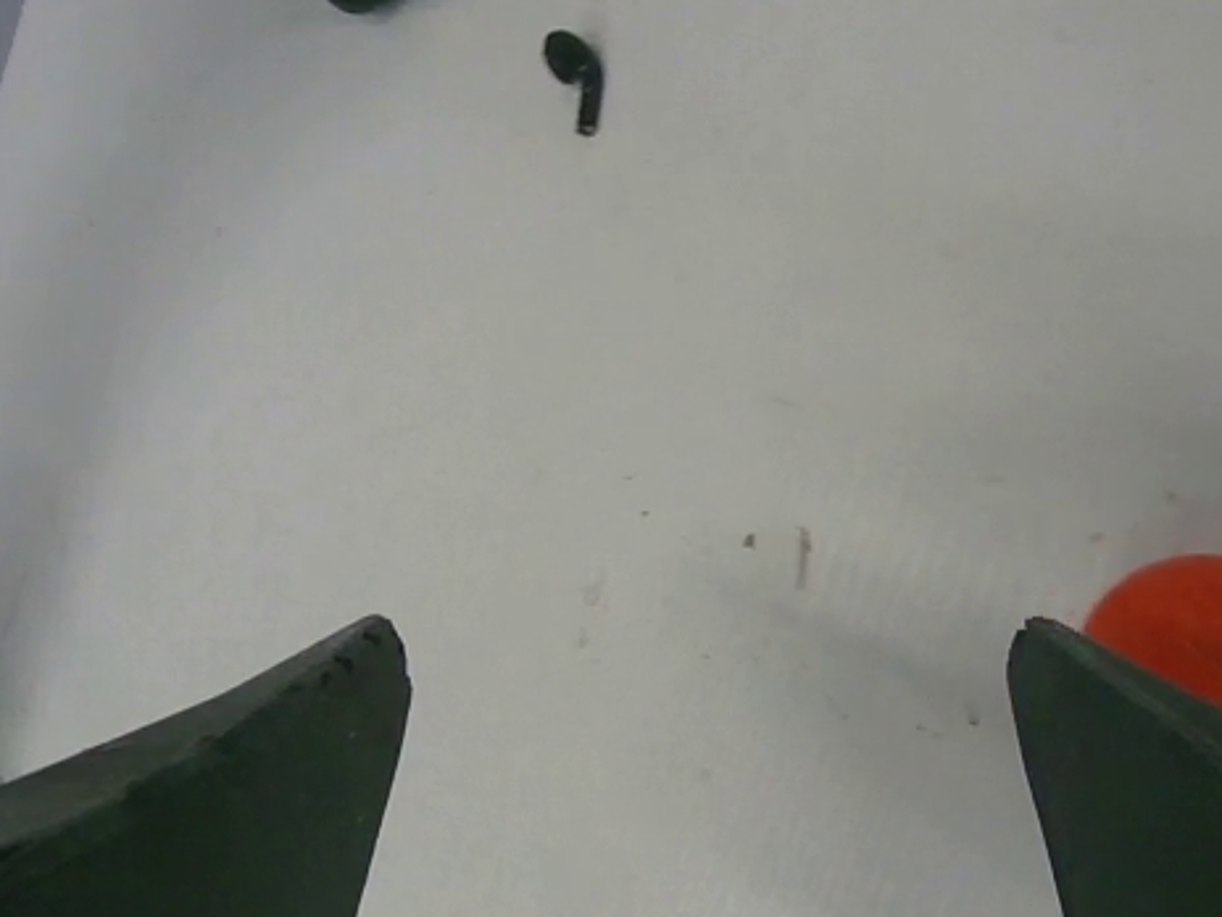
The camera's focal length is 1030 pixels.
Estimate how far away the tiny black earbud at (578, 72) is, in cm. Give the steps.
Real span ≈ 2.8 cm
Opposite edges: (560, 32), (599, 116)
Span in pixels = √((599 - 560)² + (116 - 32)²) = 93 px
Depth = focal length · real span / span in pixels = 1030 · 2.8 / 93 = 31.0 cm
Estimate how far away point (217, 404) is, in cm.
41.3
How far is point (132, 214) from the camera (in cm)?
47.9
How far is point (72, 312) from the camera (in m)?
0.50
